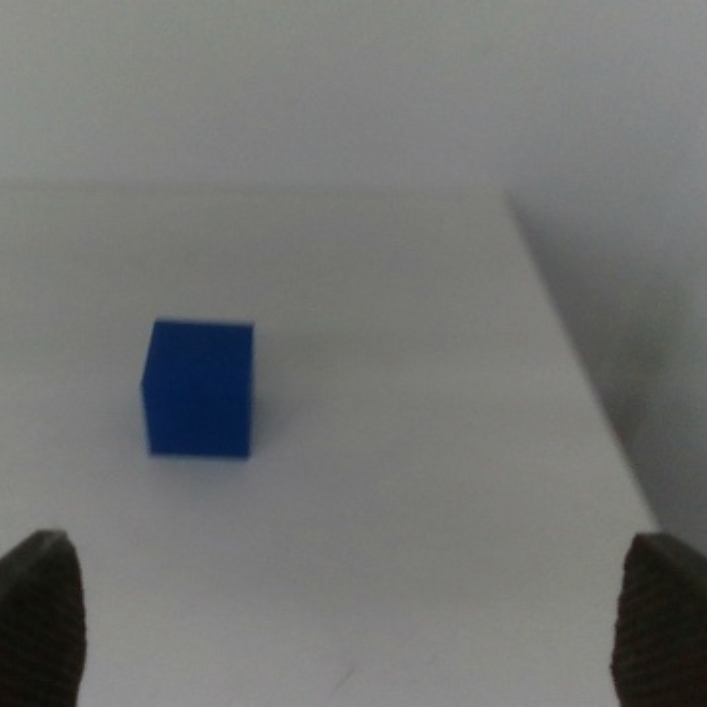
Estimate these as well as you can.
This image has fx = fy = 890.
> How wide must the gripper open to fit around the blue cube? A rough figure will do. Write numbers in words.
five centimetres
